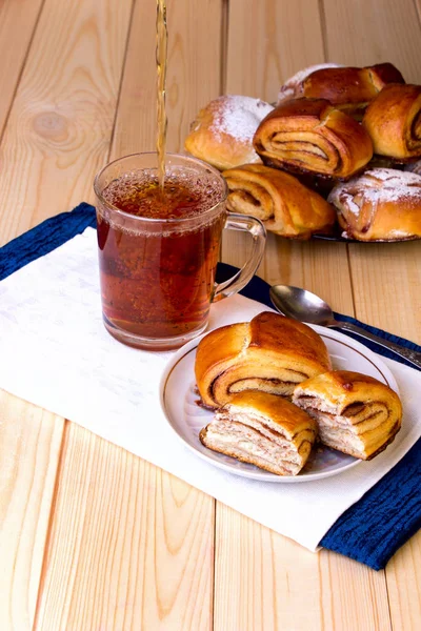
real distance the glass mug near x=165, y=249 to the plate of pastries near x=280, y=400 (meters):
0.138
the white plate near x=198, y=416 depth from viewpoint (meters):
0.844
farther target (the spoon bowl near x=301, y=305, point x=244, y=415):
spoon bowl near x=301, y=305
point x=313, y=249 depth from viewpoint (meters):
1.064
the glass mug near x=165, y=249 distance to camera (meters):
0.869
